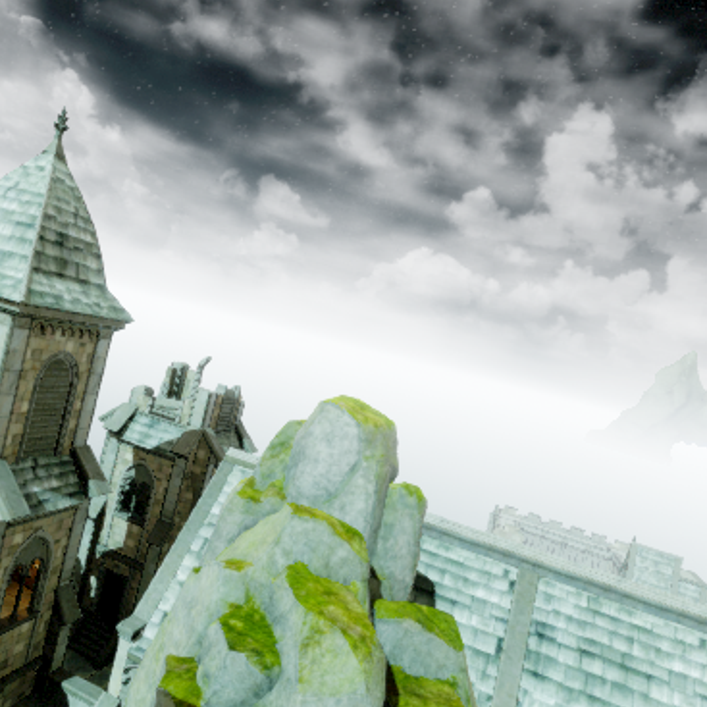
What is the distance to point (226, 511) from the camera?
14.5m

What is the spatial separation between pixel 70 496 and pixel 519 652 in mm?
15756

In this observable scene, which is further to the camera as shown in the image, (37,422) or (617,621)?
(617,621)

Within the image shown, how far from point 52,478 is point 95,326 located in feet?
17.7

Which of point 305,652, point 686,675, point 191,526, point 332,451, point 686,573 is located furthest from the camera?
point 686,573

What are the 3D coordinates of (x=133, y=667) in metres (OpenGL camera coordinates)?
(-7.61, -10.83, -20.18)

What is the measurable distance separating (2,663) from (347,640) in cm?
1552

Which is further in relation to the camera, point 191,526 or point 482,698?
point 191,526

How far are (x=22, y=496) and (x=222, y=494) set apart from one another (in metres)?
8.60

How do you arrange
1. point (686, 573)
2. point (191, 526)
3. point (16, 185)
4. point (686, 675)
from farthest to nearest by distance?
point (686, 573)
point (191, 526)
point (686, 675)
point (16, 185)

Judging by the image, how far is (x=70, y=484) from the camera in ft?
66.6

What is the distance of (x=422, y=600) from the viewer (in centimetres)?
2202

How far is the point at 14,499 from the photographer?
668 inches

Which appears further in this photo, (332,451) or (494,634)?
(494,634)

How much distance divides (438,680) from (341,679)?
10.3 ft

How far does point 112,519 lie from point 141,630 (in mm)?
11960

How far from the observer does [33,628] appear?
1990 centimetres

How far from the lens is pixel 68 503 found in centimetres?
1983

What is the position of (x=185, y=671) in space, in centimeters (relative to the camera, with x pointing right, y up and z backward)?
(-307, -576, -1075)

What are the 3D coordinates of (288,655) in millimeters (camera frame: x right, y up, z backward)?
(-1128, -4976, -10013)

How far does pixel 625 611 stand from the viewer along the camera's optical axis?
2201 cm

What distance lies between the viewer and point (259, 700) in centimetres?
995

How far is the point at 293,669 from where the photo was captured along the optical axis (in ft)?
32.1
